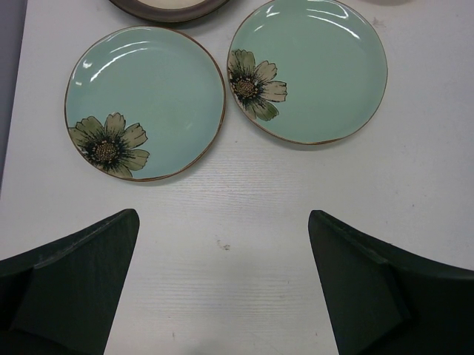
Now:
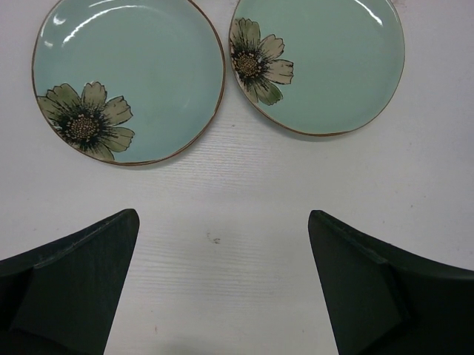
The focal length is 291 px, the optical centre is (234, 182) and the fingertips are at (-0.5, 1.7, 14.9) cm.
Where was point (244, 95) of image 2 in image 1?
[244, 114]
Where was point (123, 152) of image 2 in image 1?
[140, 170]
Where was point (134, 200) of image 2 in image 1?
[150, 213]
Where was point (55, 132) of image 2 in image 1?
[83, 157]
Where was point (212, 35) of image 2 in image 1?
[213, 66]
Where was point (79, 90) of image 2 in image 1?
[102, 121]
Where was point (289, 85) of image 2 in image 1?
[284, 102]
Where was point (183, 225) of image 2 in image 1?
[195, 234]
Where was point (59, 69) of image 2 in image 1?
[86, 104]
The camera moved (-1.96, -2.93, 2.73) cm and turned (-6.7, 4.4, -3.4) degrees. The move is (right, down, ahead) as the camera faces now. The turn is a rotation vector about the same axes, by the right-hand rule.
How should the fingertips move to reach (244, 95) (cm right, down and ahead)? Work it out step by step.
In image 1: (244, 114)
Lens distortion: small
With the camera's turn undone = (244, 114) rotated by (6.7, -4.4, 3.4) degrees = (227, 77)
Shift in y = 77 - 95 = -18 px
Pixels from centre = 77 - 182 = -105 px
Depth = (focal length × move down - pixels from centre × move ahead) / shift = (291 × (-2.93) - (-105) × 2.73) / (-18) = (-852.63 - (-286.65)) / (-18) = -565.98 / (-18) = 31.4 cm
Right of the camera = (x - centre x) × depth / focal length = (244 - 234) × 31.4 / 291 = 1.1 cm
Down from the camera = (y - centre y) × depth / focal length = (95 - 182) × 31.4 / 291 = -9.4 cm
From the fingertips = (right, down, depth) - fingertips = (1.1, -9.4, 31.4) - (-0.5, 1.7, 14.9) = (1.6, -11.1, 16.5) cm
Would closing now pinch that exact spot? no
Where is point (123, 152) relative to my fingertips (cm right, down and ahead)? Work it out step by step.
In image 1: (140, 170)
Lens distortion: small
With the camera's turn undone = (140, 170) rotated by (6.7, -4.4, 3.4) degrees = (115, 128)
Shift in y = 128 - 152 = -24 px
Pixels from centre = 128 - 182 = -54 px
Depth = (focal length × move down - pixels from centre × move ahead) / shift = (291 × (-2.93) - (-54) × 2.73) / (-24) = (-852.63 - (-147.42)) / (-24) = -705.21 / (-24) = 29.4 cm
Right of the camera = (x - centre x) × depth / focal length = (123 - 234) × 29.4 / 291 = -11.2 cm
Down from the camera = (y - centre y) × depth / focal length = (152 - 182) × 29.4 / 291 = -3.0 cm
From the fingertips = (right, down, depth) - fingertips = (-11.2, -3.0, 29.4) - (-0.5, 1.7, 14.9) = (-10.7, -4.7, 14.5) cm
Would closing now pinch that exact spot? no
